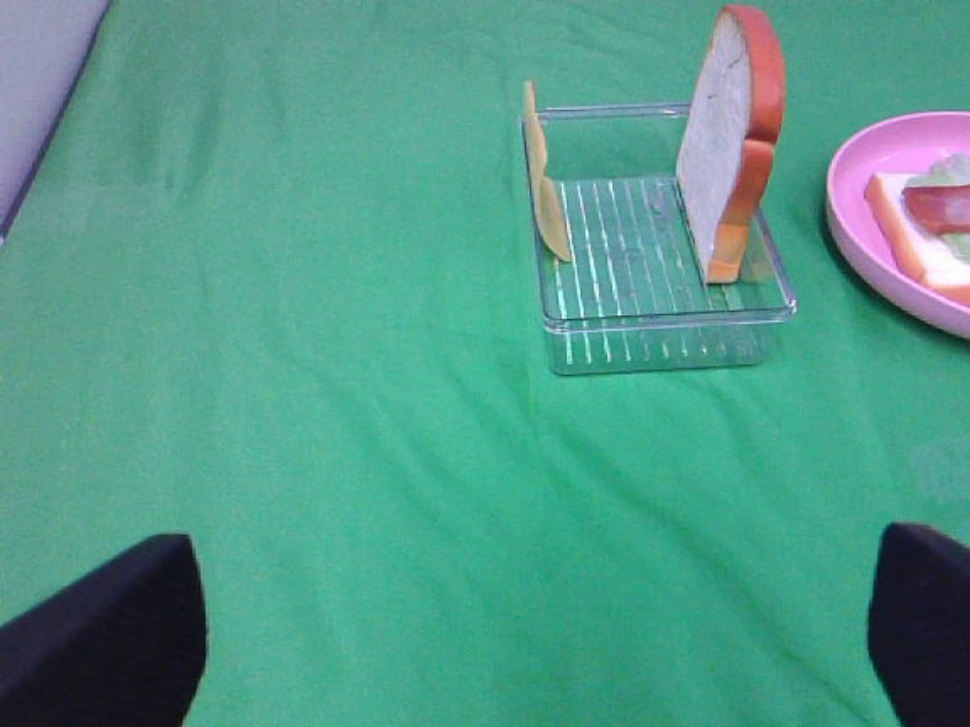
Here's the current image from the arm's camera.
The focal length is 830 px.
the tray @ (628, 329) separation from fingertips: 32.8 cm
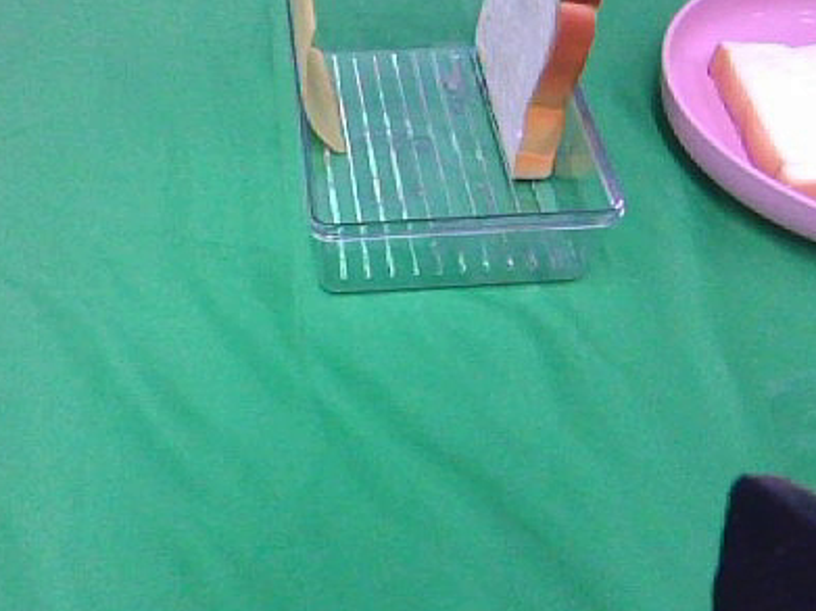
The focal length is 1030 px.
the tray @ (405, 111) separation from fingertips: 43.9 cm
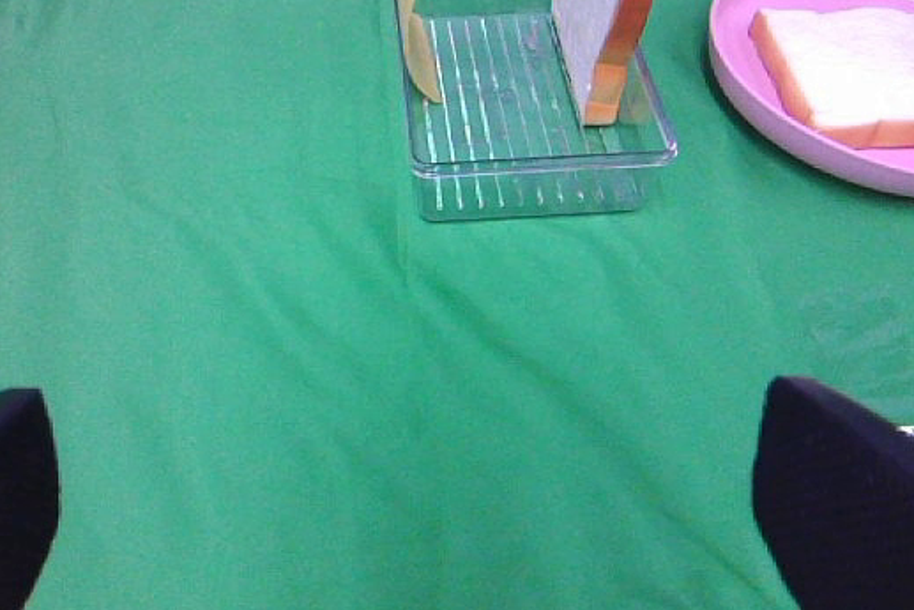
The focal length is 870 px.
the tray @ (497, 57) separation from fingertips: 44.7 cm
